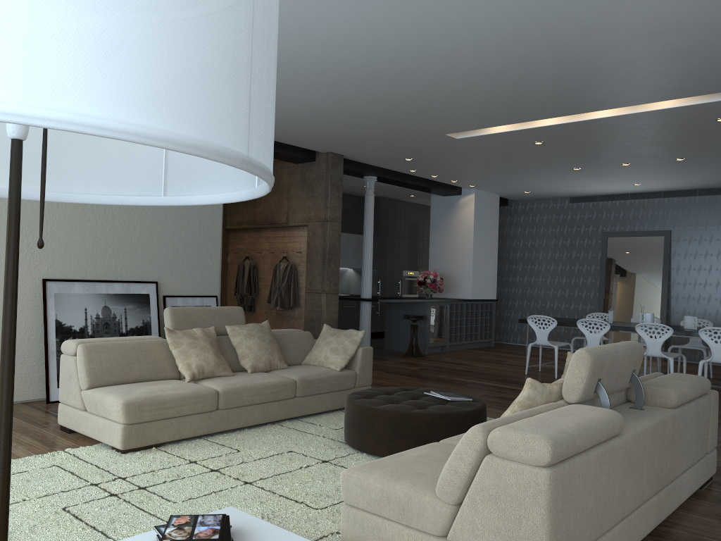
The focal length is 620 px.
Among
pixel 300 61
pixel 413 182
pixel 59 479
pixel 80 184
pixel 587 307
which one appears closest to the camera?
pixel 80 184

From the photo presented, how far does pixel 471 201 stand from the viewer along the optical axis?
11661mm

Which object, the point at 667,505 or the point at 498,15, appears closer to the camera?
the point at 667,505

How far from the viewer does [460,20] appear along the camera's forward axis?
4.20 metres

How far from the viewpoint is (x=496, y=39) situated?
4500 millimetres

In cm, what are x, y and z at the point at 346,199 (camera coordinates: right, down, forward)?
(-28, -147, 1293)

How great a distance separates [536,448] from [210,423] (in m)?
3.02

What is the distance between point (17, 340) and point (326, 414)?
9.50 feet

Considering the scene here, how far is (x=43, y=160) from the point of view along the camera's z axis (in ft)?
2.84

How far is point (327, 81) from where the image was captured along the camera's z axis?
18.4ft

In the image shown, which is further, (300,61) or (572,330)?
(572,330)

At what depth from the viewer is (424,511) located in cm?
251

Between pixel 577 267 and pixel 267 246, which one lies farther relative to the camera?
pixel 577 267

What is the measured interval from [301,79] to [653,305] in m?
8.27

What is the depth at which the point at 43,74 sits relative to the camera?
1.83ft

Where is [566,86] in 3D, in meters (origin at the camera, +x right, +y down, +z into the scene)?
(1.82, -1.62, 5.52)

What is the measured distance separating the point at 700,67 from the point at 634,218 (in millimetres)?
6986

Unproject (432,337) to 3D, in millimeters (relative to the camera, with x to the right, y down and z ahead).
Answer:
(1242, 1157, 10742)

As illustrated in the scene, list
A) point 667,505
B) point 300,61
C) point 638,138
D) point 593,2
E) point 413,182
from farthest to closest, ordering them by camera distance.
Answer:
point 413,182
point 638,138
point 300,61
point 593,2
point 667,505

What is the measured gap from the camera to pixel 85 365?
4.51 m

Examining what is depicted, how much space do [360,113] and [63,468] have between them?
14.5 feet

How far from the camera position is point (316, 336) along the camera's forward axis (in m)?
8.77

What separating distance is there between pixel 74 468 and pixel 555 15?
4.17 meters
